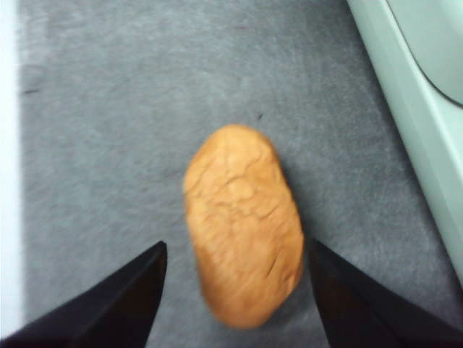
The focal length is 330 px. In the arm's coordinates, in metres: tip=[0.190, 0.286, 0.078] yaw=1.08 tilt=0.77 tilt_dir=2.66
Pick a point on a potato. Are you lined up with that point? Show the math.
Potato: pixel (243, 224)
Going straight down, the gripper lands at: (239, 255)
Error right in the picture: about 0.001 m
Error up in the picture: about 0.012 m
Picture right, in the arm's axes = (cos(yaw), sin(yaw)) = (cos(1.08), sin(1.08)) = (0.471, 0.882)
Picture up, in the arm's axes = (-sin(yaw), cos(yaw)) = (-0.882, 0.471)
Move = error right * picture right + error up * picture up = 0.001 * (0.471, 0.882) + 0.012 * (-0.882, 0.471) = (-0.010, 0.007) m
Goal = tip + move = (0.190, 0.286) + (-0.010, 0.007) = (0.180, 0.293) m
Length of the move = sqrt((-0.010)^2 + 0.007^2) = 0.012 m
Lined up (within 0.02 m)? 0.012 < 0.02, so yes
